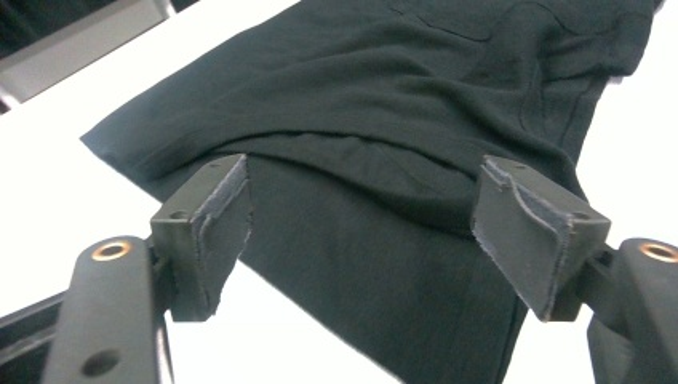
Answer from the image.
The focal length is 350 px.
What's the camera depth reading for the spot at (378,293)?
Approximately 156mm.

The spot at (306,90) closer than the spot at (101,96)? Yes or no?
Yes.

How much farther from the camera is the spot at (373,140) than the spot at (282,327)?
Approximately 61mm.

does the spot at (191,258) sit closer to the lens than the spot at (195,60) does
Yes or no?
Yes.

how far apart the spot at (195,60) and the spot at (373,140)
Approximately 206mm.

